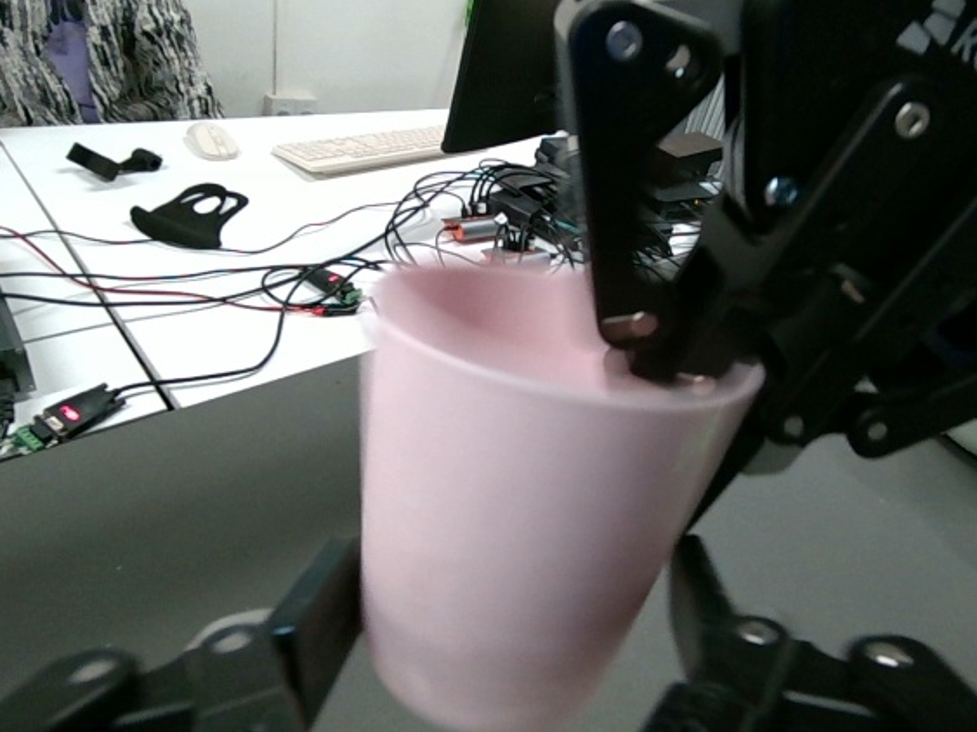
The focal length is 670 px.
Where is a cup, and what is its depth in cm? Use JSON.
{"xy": [538, 476], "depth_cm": 10.7}
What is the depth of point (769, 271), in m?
0.115
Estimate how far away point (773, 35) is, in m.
0.103
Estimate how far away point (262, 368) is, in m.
0.736
